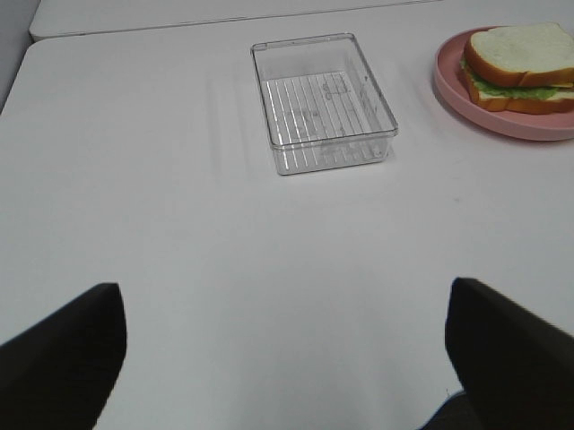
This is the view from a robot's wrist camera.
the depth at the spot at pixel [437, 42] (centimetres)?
63.7 centimetres

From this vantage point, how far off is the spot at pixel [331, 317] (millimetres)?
372 millimetres

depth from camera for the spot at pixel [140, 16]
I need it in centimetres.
70.2 centimetres

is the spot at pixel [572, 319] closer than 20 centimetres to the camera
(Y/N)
N

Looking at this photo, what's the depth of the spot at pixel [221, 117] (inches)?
21.4 inches

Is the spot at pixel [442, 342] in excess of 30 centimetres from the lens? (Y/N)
Y

